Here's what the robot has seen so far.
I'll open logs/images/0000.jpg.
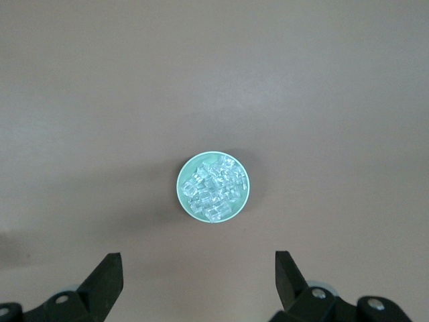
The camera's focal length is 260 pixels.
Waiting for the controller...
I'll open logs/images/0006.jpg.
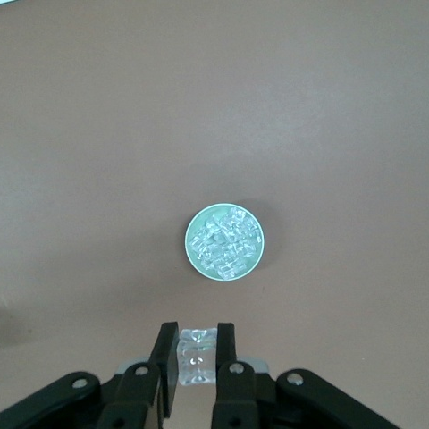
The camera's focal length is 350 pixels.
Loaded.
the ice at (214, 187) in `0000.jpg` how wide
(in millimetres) 93 mm.
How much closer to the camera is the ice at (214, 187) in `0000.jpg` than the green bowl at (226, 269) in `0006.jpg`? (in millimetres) 113 mm.
